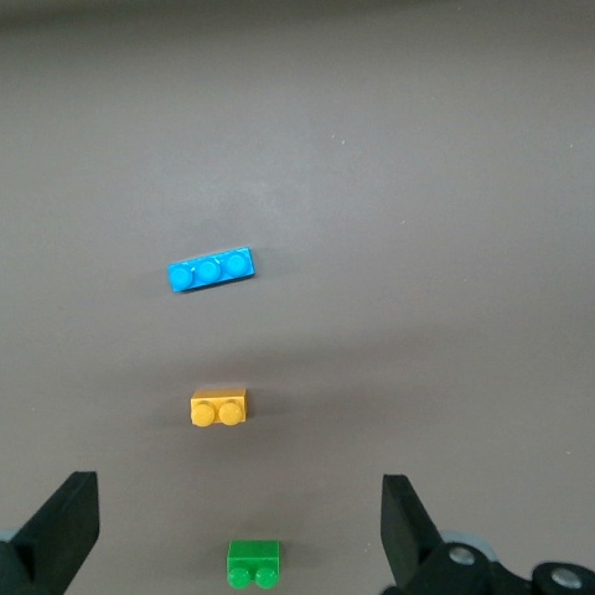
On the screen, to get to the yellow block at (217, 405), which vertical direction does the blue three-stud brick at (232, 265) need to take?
down
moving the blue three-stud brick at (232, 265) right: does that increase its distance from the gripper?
No.
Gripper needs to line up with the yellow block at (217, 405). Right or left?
left
